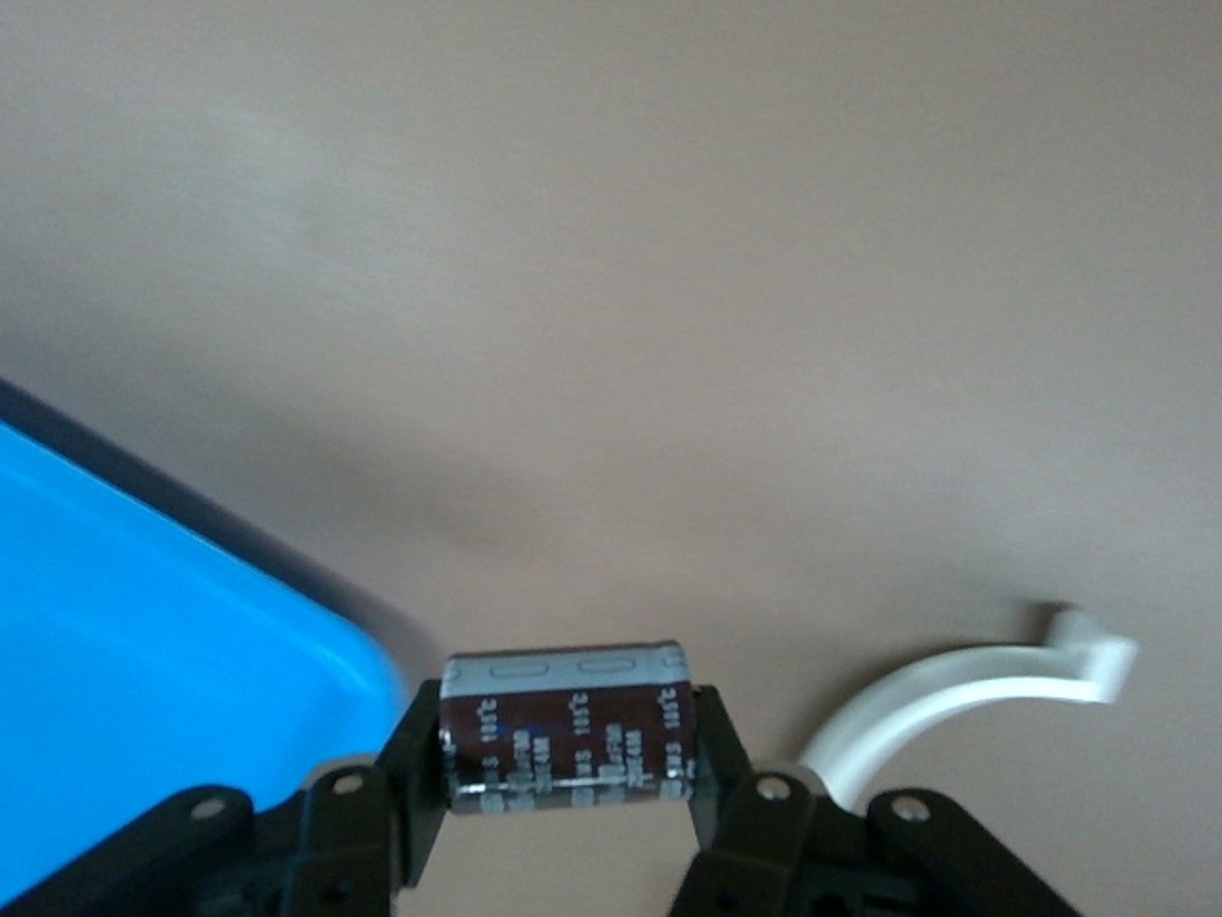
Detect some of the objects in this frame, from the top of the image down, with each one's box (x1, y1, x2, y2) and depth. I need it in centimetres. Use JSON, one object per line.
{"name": "blue plastic tray", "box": [0, 422, 405, 904], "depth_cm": 27.9}
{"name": "white curved plastic part", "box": [800, 609, 1138, 810], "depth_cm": 26.3}

